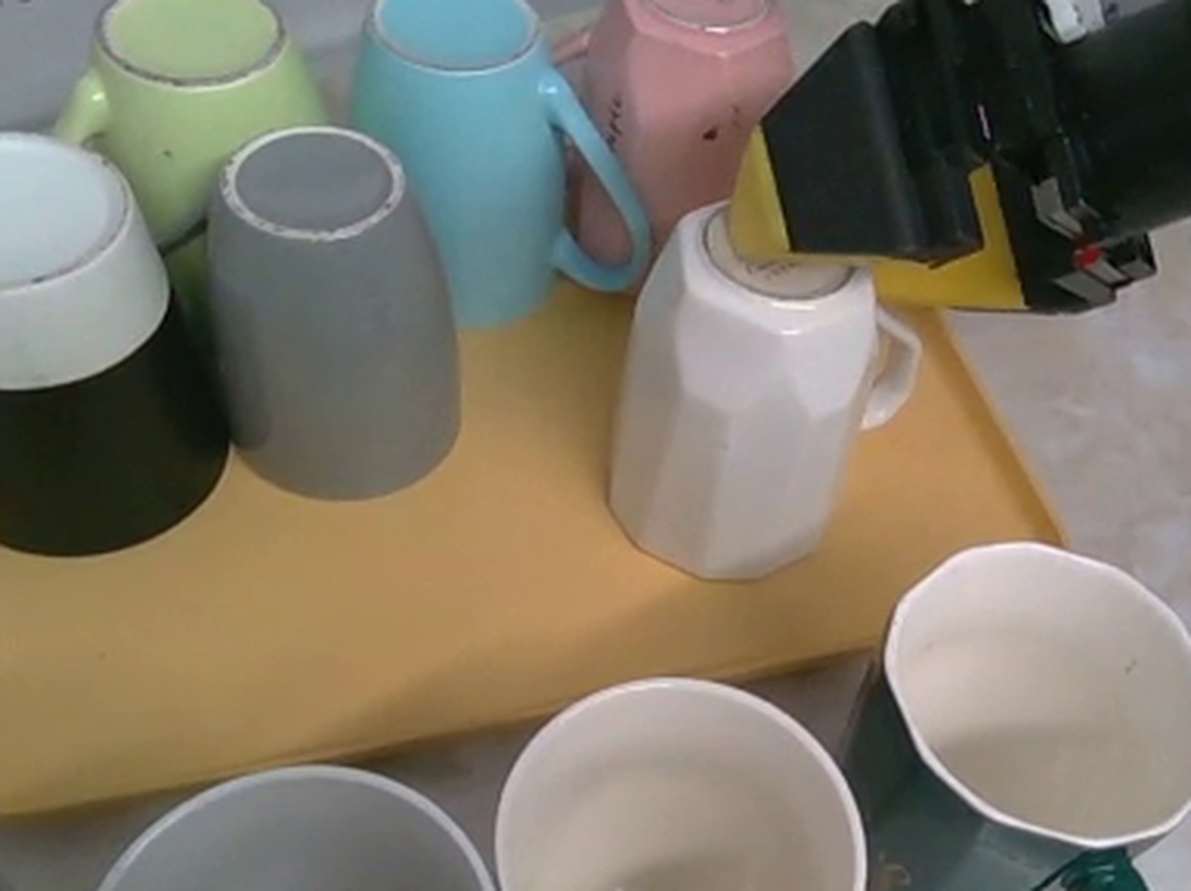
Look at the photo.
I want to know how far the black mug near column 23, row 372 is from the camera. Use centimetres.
The z-distance from the camera to the black mug near column 23, row 372 is 33.3 centimetres.

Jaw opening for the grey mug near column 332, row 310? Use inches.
Side to side, the width of the grey mug near column 332, row 310 is about 2.9 inches.

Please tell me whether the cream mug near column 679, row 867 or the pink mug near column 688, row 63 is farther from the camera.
Checking the cream mug near column 679, row 867 against the pink mug near column 688, row 63, the farther from the camera turns out to be the pink mug.

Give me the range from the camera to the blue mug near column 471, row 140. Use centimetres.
The blue mug near column 471, row 140 appears at a camera distance of 40.7 centimetres.

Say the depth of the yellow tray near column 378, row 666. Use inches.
The z-distance from the camera to the yellow tray near column 378, row 666 is 15.2 inches.

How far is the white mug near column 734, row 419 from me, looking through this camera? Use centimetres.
Looking through the camera, the white mug near column 734, row 419 is about 36.6 centimetres away.

